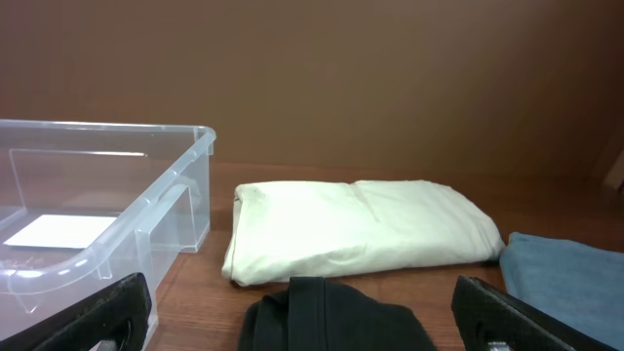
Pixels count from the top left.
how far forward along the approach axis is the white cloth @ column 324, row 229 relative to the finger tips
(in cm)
23.9 cm
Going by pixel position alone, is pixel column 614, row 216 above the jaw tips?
yes
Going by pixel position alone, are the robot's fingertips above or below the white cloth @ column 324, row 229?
below
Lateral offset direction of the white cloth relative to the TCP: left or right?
right
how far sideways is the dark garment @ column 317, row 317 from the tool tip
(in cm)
right by 0.6 cm
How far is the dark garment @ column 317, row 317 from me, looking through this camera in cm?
25.0 cm
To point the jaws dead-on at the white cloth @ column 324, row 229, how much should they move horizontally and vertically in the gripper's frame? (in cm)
right by 1.6 cm and down by 14.2 cm
